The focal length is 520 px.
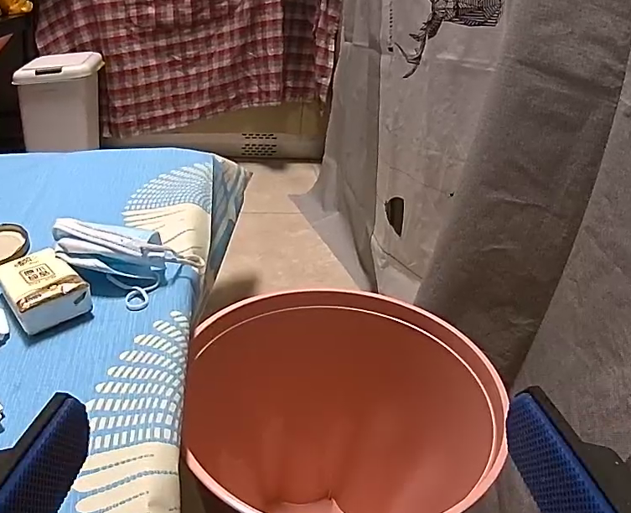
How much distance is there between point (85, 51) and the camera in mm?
1182

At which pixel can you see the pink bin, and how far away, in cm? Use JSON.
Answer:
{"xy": [348, 420], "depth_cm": 50.1}

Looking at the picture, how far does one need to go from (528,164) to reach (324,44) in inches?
38.60

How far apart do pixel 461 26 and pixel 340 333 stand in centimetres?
35.8

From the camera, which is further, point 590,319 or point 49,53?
point 49,53

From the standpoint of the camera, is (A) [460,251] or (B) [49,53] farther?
(B) [49,53]

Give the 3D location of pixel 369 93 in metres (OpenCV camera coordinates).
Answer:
(0.102, -0.302, 0.920)

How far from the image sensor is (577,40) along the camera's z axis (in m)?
0.342

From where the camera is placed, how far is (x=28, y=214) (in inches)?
18.34

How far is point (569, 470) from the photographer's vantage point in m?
0.080

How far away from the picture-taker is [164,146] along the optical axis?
140.5 centimetres

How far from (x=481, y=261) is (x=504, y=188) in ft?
0.234

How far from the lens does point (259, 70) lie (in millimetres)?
1279

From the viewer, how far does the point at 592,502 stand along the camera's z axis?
0.071 meters

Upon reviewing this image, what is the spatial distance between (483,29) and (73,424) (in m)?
0.535

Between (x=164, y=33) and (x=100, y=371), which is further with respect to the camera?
(x=164, y=33)

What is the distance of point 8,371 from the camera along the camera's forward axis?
28.3 cm

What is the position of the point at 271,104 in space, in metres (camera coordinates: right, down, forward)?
(-0.115, -0.399, 1.308)
